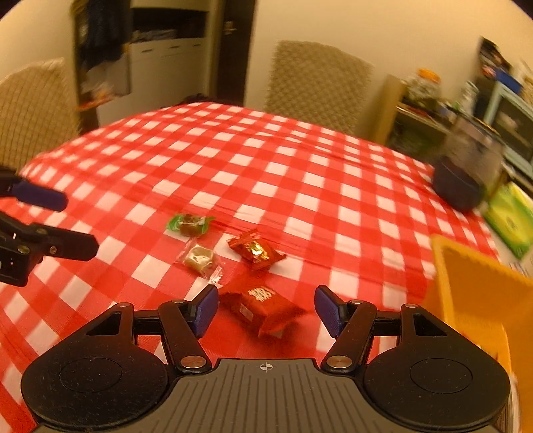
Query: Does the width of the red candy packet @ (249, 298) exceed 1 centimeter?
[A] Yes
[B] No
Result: [A] Yes
